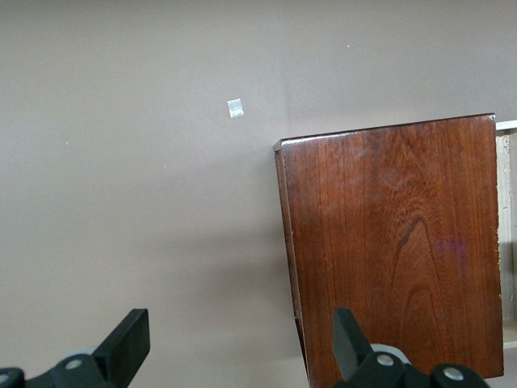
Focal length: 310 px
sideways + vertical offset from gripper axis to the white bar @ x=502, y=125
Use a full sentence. To center the white bar @ x=502, y=125 on the tool axis, the gripper moves 32.2 cm to the right and 13.4 cm up.
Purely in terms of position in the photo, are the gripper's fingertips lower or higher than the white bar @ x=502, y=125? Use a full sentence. The gripper's fingertips are lower in the photo.
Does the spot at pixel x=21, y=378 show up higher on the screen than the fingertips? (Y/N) N.
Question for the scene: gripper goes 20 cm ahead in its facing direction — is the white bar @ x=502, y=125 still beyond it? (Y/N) Y
